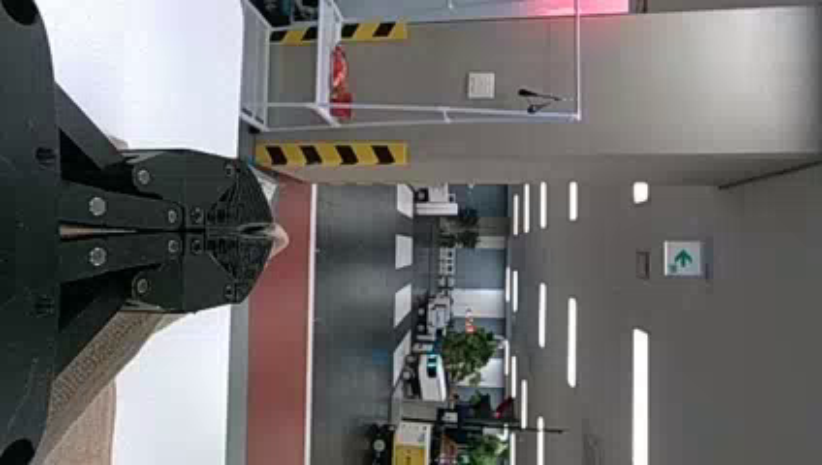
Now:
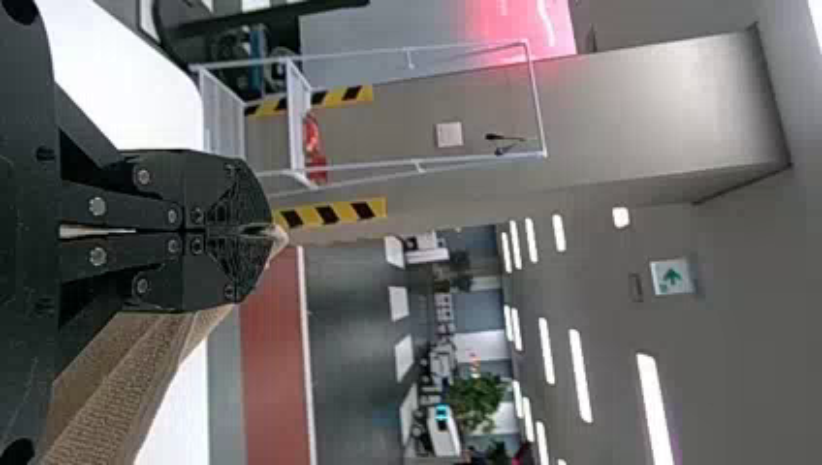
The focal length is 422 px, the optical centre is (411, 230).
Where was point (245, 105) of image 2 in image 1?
[272, 30]
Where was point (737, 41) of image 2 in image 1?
[803, 17]
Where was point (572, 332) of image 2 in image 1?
[571, 300]
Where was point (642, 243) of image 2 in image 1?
[658, 221]
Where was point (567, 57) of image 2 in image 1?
[617, 14]
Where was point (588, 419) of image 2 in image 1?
[572, 383]
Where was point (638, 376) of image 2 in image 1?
[631, 351]
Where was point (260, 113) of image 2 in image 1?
[287, 41]
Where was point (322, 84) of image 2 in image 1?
[354, 16]
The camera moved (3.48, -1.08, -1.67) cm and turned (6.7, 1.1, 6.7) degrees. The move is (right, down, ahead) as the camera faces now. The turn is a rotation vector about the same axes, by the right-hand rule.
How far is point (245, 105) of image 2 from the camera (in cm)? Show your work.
Match in image 1: (272, 30)
Lens distortion: small
With the camera's turn undone = (272, 30) rotated by (-6.7, -1.1, -6.7) degrees = (251, 103)
Disparity in x = 251 - 245 = 6 px, too small to triangulate
Estimated depth ≈ 227.5 cm
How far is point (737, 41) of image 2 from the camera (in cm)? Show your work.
Match in image 1: (803, 17)
Lens distortion: small
With the camera's turn undone = (803, 17) rotated by (-6.7, -1.1, -6.7) degrees = (745, 39)
Disparity in x = 745 - 737 = 8 px, too small to triangulate
Estimated depth ≈ 201.1 cm
